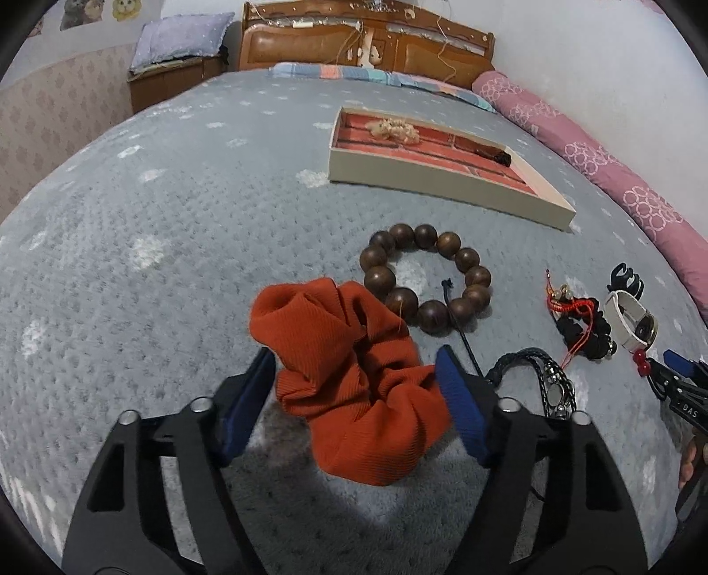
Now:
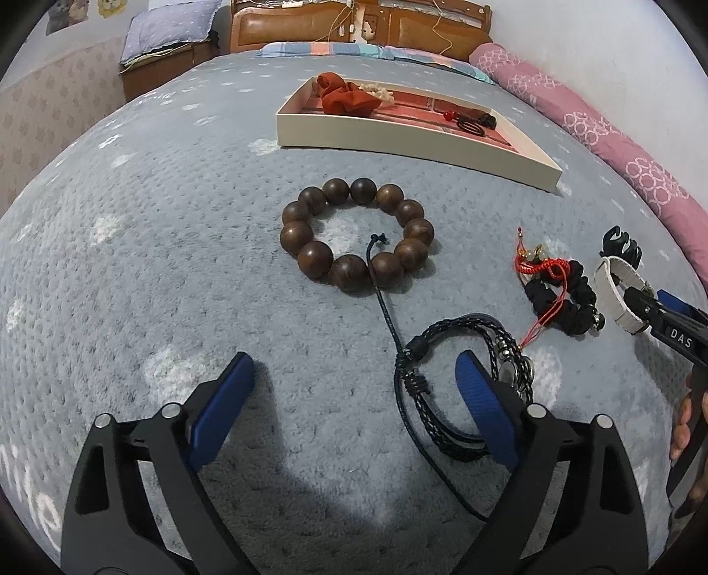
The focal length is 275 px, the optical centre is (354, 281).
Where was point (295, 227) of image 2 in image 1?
[381, 272]
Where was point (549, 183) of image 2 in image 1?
[564, 223]
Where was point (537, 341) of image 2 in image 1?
[569, 366]
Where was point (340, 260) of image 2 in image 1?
[426, 305]
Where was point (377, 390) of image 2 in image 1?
hidden
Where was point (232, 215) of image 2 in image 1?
[302, 252]
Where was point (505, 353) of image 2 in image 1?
[553, 377]
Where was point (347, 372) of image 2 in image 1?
hidden
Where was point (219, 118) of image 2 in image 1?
[252, 141]
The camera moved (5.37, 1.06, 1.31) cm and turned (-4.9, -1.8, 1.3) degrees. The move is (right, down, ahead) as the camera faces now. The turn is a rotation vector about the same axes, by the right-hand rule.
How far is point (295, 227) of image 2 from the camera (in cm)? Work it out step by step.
Same point in image 1: (381, 272)
Lens distortion: small
Corrected for the turn = (381, 272) rotated by (4.9, 1.8, -1.3) degrees = (389, 248)
Parallax in x = 389 - 295 = 94 px
Pixels from centre = 389 - 354 = 35 px
Depth = (focal length * move right - pixels from centre * move ahead) / parallax = (275 * 5.37 - 35 * 1.31) / 94 = (1476.75 - 45.85) / 94 = 1430.9 / 94 = 15.2 cm
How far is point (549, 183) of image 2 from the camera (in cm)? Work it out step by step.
Same point in image 1: (564, 223)
Lens distortion: too large to triangulate
Depth: about 25.4 cm
